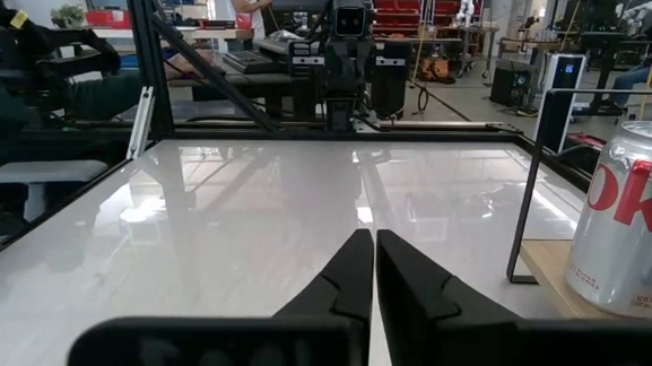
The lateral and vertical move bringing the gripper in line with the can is 0.174 metres right and 0.069 metres down.
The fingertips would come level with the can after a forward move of 0.101 metres.
